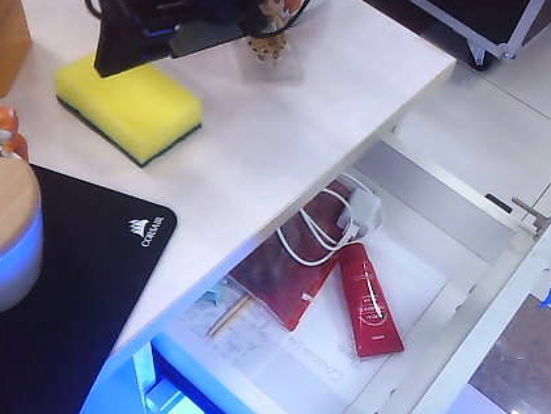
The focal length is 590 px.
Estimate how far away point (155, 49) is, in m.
0.38
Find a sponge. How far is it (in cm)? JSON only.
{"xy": [136, 108], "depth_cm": 47.1}
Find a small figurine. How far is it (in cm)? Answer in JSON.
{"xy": [0, 139], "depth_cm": 36.1}
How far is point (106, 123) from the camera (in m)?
0.47
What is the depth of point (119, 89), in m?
0.48
